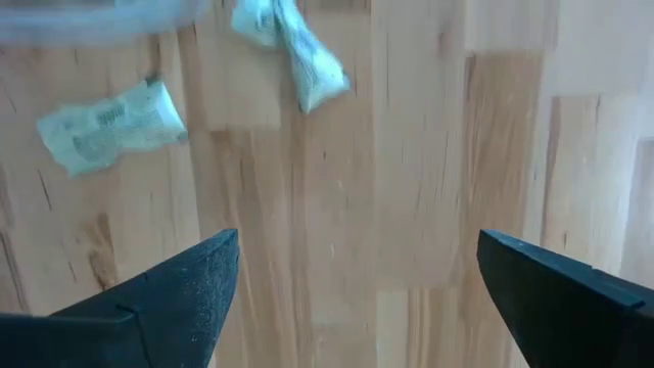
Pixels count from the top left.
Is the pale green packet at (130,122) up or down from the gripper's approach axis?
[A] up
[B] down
A

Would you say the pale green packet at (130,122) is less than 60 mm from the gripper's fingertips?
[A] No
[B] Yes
A

